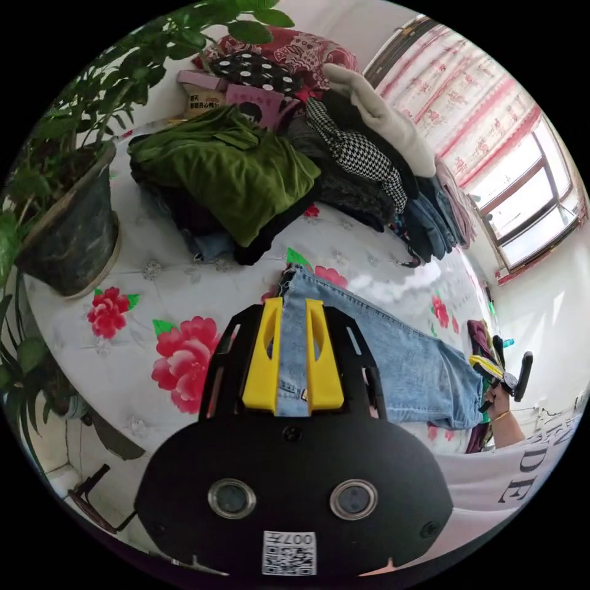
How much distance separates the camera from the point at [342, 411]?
5.9 cm.
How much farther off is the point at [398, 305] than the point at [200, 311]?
18.2 cm.
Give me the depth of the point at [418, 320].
42.9 cm.
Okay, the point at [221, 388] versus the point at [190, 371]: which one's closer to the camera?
The point at [221, 388].
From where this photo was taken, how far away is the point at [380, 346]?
31.9 cm.
